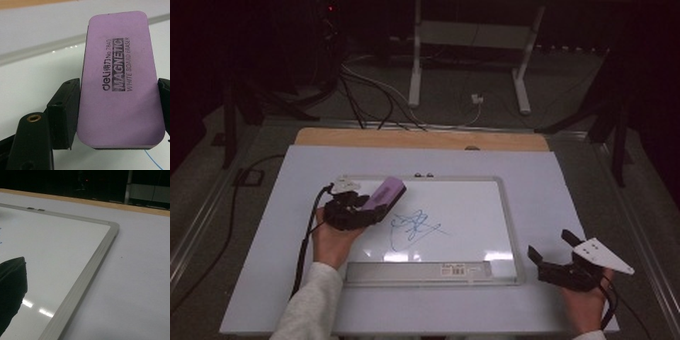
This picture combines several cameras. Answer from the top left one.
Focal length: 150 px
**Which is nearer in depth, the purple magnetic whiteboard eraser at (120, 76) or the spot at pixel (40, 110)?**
That's the purple magnetic whiteboard eraser at (120, 76).

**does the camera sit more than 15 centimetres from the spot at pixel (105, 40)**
No.

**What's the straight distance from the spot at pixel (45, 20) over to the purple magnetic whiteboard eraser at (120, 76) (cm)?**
Straight line: 22.3 centimetres.

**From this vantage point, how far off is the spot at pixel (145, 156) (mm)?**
Approximately 151 millimetres.

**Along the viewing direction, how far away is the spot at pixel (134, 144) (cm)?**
Around 7.6 centimetres.

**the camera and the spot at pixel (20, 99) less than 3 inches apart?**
No.

